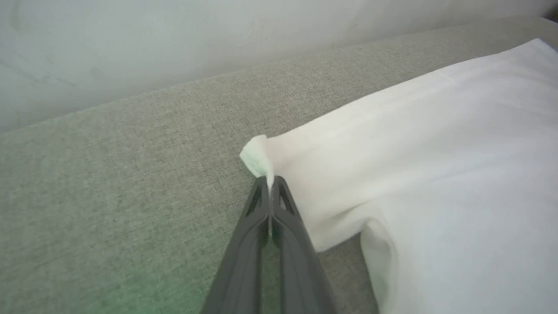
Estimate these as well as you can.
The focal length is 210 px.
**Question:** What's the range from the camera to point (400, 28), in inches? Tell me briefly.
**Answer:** It's 11.4 inches away.

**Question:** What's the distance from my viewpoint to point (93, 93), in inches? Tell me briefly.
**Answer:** It's roughly 8.2 inches from the lens.

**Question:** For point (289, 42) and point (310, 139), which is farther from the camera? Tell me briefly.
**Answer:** Point (289, 42) lies farther out.

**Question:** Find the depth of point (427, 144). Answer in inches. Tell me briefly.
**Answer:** I'd estimate 6.3 inches.

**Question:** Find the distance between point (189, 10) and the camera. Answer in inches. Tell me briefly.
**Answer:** Close to 6.9 inches.

